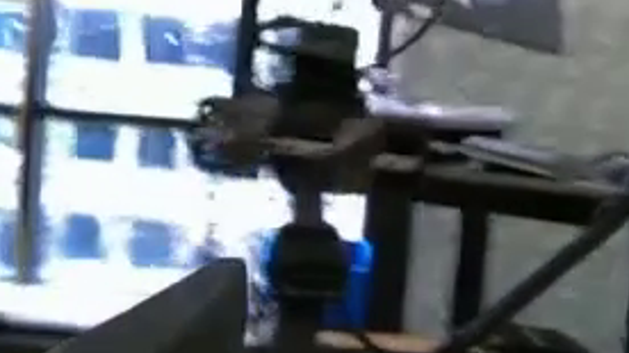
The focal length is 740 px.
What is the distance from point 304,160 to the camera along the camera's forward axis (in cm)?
54.5

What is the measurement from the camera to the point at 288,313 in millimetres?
741

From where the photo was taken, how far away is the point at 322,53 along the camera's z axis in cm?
57.6

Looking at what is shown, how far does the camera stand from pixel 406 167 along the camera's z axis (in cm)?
58.9

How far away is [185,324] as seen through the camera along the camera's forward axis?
0.268 feet
